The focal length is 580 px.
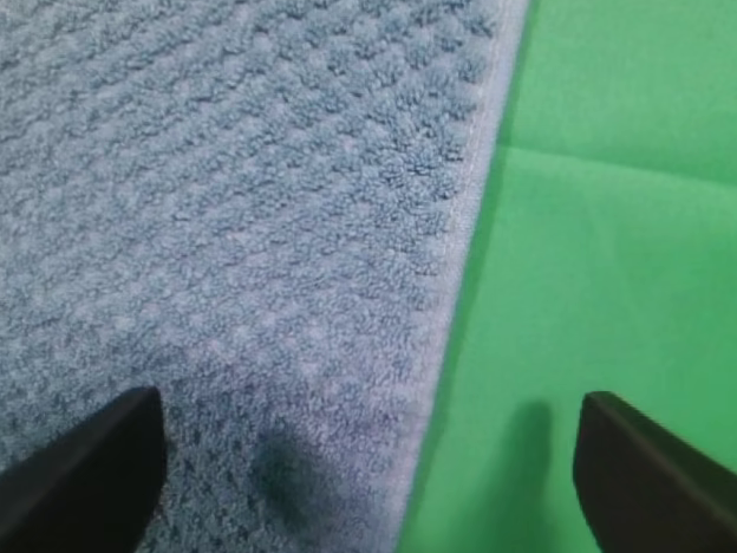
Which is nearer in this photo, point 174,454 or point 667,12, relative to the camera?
point 667,12

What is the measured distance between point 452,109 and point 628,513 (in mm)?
88

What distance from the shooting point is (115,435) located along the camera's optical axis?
0.099 metres

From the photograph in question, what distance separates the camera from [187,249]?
14.3 centimetres

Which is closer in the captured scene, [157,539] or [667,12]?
[667,12]

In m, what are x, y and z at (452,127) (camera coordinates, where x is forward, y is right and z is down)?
(0.135, 0.020, -0.035)

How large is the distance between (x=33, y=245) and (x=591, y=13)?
0.144m

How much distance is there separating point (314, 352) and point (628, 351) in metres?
0.076

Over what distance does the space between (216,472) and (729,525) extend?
11.7 cm

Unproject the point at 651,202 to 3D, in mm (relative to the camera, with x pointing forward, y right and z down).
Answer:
(136, 65, -17)

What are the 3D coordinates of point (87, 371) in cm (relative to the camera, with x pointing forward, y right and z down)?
(15.1, -7.2, 2.4)

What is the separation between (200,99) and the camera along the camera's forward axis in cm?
13.8

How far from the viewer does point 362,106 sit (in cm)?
13.6

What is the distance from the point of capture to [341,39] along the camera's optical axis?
13.3 centimetres

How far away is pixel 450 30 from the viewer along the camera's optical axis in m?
0.131

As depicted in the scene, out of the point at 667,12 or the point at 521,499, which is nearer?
the point at 667,12

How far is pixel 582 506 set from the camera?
11.8cm

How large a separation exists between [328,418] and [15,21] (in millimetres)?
121

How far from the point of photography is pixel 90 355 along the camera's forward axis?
15.0cm

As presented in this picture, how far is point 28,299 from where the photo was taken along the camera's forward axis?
0.148 meters

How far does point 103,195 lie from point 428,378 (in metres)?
0.091
